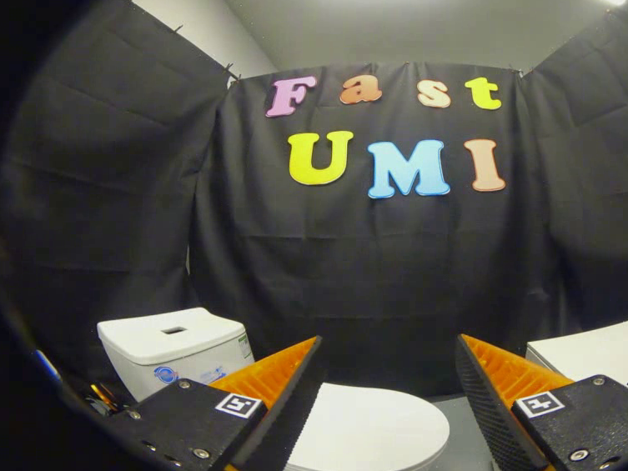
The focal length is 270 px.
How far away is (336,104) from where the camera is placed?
1.228 m

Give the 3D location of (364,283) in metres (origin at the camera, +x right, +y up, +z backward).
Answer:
(0.206, -0.229, -1.113)

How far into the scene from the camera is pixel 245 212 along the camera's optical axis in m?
1.236

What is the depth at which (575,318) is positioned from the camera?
667 millimetres

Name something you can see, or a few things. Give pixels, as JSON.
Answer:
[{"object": "white tank", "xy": [174, 343]}]

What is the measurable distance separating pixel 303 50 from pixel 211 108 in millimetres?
1376

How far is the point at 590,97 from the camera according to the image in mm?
529

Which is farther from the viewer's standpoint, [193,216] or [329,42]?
[329,42]

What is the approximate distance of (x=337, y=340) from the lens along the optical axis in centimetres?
112.7

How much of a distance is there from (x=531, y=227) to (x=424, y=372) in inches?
35.35

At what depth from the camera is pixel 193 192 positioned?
50.03 inches

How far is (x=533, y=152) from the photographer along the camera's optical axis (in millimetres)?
887

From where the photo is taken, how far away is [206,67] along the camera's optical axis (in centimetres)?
122.1

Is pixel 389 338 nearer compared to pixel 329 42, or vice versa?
pixel 389 338

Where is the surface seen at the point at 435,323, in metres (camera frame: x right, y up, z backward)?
(0.496, -0.446, -1.031)

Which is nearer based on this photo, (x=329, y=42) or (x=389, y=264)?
(x=389, y=264)

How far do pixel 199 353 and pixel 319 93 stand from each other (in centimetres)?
137.1

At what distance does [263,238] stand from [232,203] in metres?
0.243
